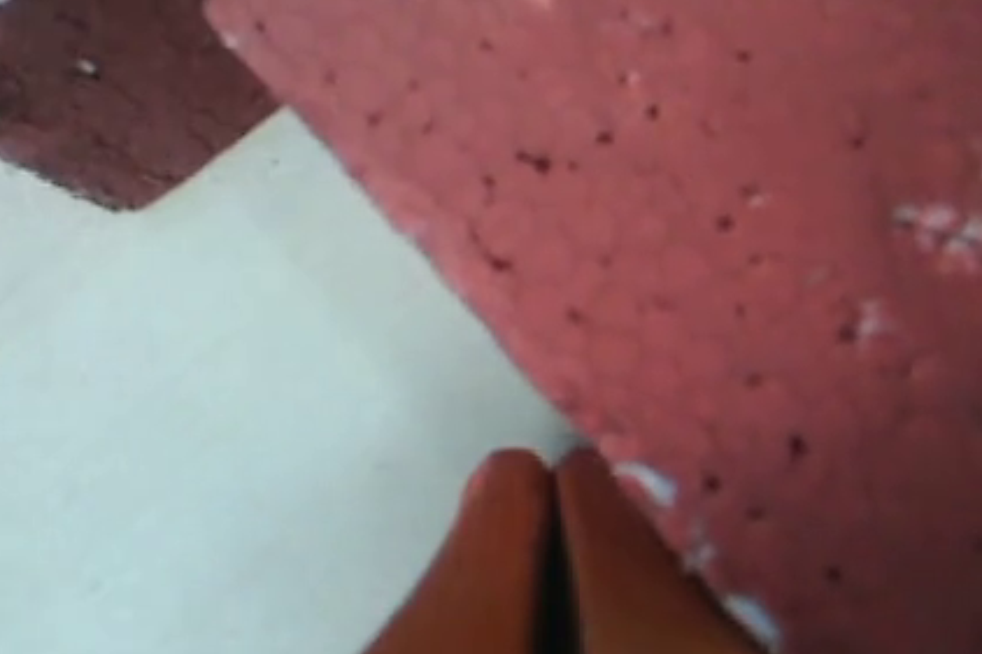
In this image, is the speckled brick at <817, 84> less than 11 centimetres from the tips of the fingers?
Yes.
